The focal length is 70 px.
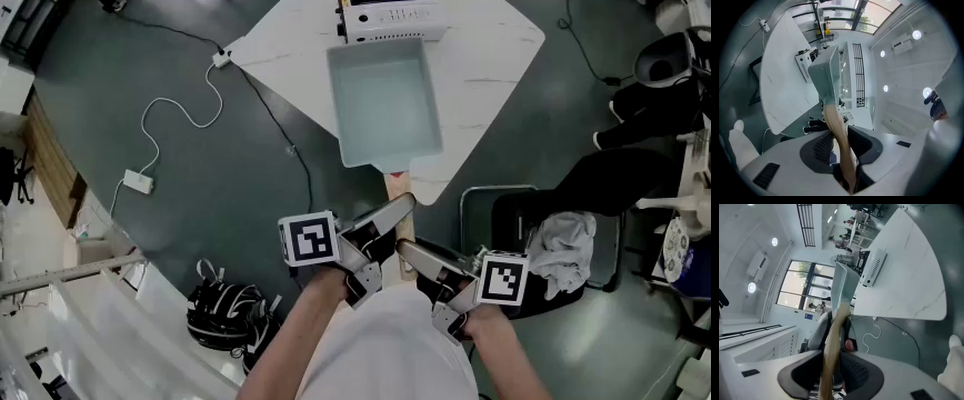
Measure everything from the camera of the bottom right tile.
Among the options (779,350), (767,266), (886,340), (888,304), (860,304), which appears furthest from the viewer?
(767,266)

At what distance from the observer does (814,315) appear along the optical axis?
394.3 centimetres

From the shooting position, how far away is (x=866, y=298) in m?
0.586

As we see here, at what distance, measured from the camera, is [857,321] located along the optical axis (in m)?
2.279

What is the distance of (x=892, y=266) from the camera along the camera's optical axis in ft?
1.173

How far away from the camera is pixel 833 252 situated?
4.696 meters

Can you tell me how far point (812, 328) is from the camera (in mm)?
3772

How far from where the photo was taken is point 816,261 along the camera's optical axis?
4470 mm

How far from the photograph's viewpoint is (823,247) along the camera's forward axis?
4601mm

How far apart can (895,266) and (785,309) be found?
4.785 metres

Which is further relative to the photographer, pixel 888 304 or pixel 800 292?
pixel 800 292

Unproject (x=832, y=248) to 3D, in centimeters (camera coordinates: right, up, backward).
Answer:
(-57.0, 373.5, -470.1)

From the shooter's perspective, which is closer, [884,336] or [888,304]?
[888,304]

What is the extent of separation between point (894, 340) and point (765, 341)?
2.793 m

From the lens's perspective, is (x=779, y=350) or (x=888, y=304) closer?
(x=888, y=304)

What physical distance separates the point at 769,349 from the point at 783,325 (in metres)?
2.411

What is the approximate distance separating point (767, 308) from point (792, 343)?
97.88 inches

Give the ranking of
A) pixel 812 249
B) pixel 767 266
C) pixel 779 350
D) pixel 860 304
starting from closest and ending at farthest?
1. pixel 860 304
2. pixel 779 350
3. pixel 767 266
4. pixel 812 249

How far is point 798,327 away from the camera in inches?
141.65

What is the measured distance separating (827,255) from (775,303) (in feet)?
14.837

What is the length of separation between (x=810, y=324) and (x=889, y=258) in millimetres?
4209

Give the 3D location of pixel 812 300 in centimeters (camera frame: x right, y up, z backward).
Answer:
(-172.1, 14.2, -418.8)

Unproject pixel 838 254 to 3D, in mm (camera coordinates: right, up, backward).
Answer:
(-138, 2952, -4388)
